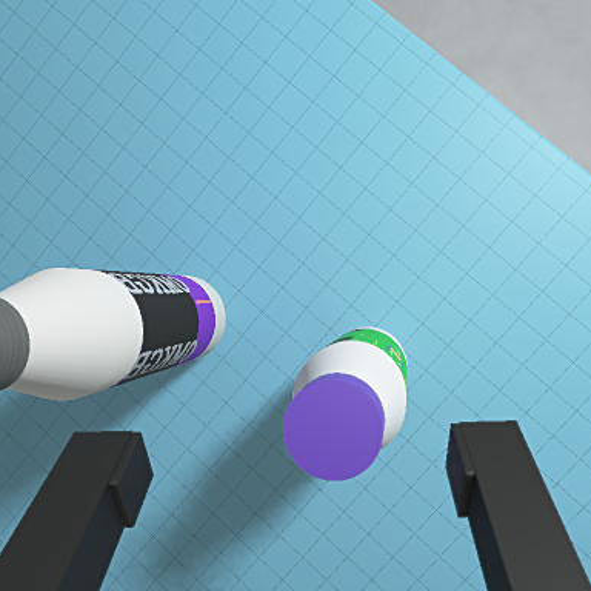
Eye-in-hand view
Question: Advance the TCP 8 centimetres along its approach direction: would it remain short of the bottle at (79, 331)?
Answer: no

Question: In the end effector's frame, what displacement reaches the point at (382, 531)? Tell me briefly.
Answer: Roughly 3.4 centimetres to the right, 15.7 centimetres down and 8.7 centimetres forward.

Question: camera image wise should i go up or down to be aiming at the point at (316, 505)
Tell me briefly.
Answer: Move the hand down.

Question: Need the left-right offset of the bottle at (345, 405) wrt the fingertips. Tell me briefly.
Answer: About 1.2 centimetres to the right.

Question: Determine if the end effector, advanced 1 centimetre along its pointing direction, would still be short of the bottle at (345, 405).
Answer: yes

